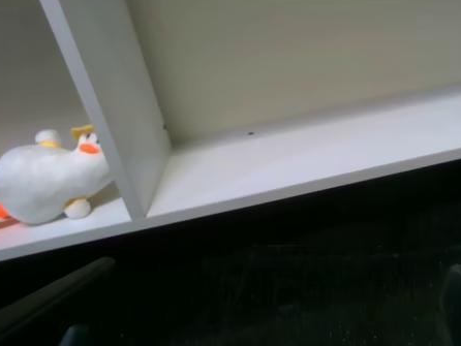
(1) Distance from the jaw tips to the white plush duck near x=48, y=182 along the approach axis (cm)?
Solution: 18.6 cm
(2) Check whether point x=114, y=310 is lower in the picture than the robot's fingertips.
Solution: yes
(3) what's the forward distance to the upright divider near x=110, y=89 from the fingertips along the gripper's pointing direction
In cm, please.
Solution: 21.0 cm
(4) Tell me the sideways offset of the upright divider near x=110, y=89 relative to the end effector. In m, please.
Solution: left by 0.153 m
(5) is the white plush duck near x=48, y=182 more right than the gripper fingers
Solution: no
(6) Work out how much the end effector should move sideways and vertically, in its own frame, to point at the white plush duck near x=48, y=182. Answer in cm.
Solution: left by 21.9 cm, then down by 8.8 cm
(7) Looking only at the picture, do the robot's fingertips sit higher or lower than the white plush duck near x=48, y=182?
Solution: lower
